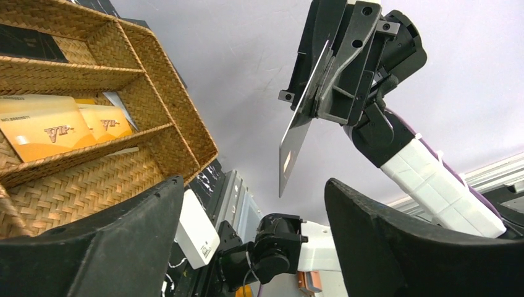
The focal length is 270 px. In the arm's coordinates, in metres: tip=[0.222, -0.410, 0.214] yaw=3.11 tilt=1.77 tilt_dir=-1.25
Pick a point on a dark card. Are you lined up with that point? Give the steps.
Dark card: at (26, 43)
Going straight down, the gripper lands at: (13, 296)
Offset right in the image ≈ -0.171 m, ignoring height (the point only appears right of the landing spot because of the viewpoint)
Offset up in the image ≈ 0.184 m
Image right, in the arm's axes = (cos(yaw), sin(yaw)) = (cos(3.11), sin(3.11)) = (-1.000, 0.032)
Image up, in the arm's axes = (-sin(yaw), cos(yaw)) = (-0.032, -1.000)
Move = offset right * image right + offset up * image up = -0.171 * (-1.000, 0.032) + 0.184 * (-0.032, -1.000) = (0.165, -0.189) m
Goal = tip + move = (0.222, -0.410) + (0.165, -0.189) = (0.387, -0.599) m
Distance to move = sqrt(0.165^2 + (-0.189)^2) = 0.251 m
Lined up (within 0.02 m)? 0.251 >= 0.02, so no
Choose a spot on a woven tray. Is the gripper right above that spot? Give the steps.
Woven tray: at (59, 188)
Going straight down, the gripper lands at: (13, 296)
Offset right in the image ≈ -0.037 m, ignoring height (the point only appears right of the landing spot because of the viewpoint)
Offset up in the image ≈ 0.088 m
Image right, in the arm's axes = (cos(yaw), sin(yaw)) = (cos(3.11), sin(3.11)) = (-1.000, 0.032)
Image up, in the arm's axes = (-sin(yaw), cos(yaw)) = (-0.032, -1.000)
Move = offset right * image right + offset up * image up = -0.037 * (-1.000, 0.032) + 0.088 * (-0.032, -1.000) = (0.034, -0.089) m
Goal = tip + move = (0.222, -0.410) + (0.034, -0.089) = (0.256, -0.499) m
Distance to move = sqrt(0.034^2 + (-0.089)^2) = 0.095 m
Lined up (within 0.02 m)? 0.095 >= 0.02, so no
